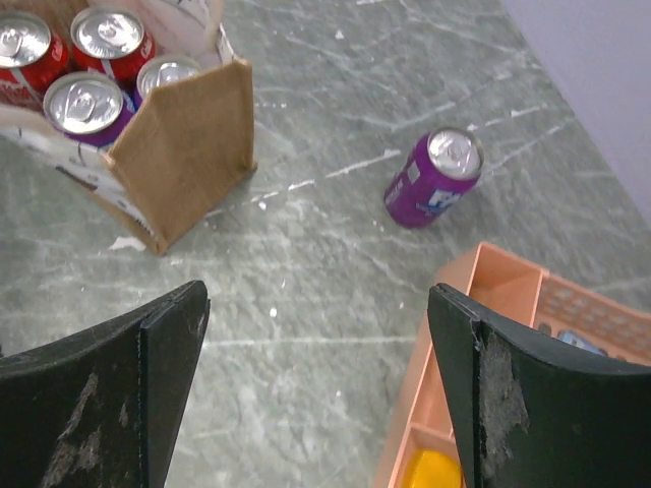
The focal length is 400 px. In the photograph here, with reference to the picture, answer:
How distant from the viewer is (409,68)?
51.7cm

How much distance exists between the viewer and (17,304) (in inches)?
13.70

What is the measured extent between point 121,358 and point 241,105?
0.283m

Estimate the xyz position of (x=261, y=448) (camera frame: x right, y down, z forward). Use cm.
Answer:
(-6.2, 18.2, 34.8)

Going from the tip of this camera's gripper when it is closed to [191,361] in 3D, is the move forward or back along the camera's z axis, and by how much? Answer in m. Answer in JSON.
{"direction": "back", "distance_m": 0.021}

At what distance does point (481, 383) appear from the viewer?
0.100 metres

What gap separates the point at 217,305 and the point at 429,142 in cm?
24.5

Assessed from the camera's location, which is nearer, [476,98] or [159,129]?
[159,129]

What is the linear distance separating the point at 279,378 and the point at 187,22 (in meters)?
0.317

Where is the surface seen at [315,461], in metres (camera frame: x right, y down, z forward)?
(-0.015, 0.195, 0.353)

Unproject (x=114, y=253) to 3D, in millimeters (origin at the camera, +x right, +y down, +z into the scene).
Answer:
(-207, 12, 377)

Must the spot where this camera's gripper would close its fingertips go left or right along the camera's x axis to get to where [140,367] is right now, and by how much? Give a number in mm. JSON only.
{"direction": "left", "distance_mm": 42}

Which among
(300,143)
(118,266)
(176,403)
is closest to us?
(176,403)

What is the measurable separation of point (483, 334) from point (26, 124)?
27.2 cm

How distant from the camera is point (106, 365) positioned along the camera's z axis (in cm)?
7.9

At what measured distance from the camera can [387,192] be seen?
0.432 metres

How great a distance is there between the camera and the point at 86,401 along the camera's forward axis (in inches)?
2.87

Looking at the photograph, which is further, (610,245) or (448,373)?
(610,245)

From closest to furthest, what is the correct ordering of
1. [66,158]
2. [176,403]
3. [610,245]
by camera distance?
[176,403] → [66,158] → [610,245]

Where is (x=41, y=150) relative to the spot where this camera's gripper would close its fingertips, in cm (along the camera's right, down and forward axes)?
(-19.6, -7.8, 12.0)

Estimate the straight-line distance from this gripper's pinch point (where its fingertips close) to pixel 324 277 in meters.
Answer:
0.260

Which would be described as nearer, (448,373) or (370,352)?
(448,373)

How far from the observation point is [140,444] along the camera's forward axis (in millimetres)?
95

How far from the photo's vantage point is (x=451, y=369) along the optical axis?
123 mm

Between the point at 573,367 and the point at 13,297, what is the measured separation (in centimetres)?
43.0

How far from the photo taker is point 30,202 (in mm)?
377

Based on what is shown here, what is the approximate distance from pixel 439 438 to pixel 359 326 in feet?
0.400
